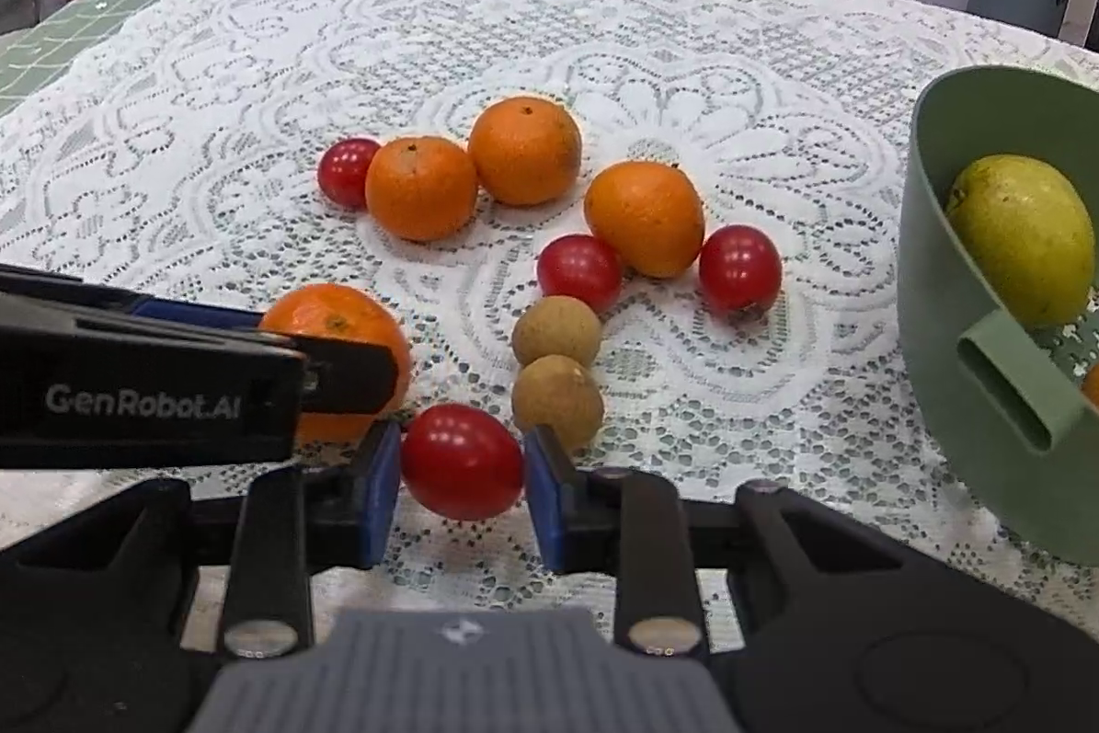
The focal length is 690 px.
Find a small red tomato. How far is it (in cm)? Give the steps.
Pixel: (462, 460)
Opposite edges: (462, 405), (462, 521)
Apparent span = 521 − 405 = 116 px
True span ≈ 2.5 cm
Distance from the camera = focal length × true span ÷ apparent span = 690 × 2.5 ÷ 116 = 14.9 cm
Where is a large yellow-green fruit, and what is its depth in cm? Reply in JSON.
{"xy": [1018, 215], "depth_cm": 18.0}
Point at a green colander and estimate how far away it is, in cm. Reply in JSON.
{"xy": [1003, 394], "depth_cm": 11.3}
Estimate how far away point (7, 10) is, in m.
2.09
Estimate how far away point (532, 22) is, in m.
0.43
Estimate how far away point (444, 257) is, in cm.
27.2
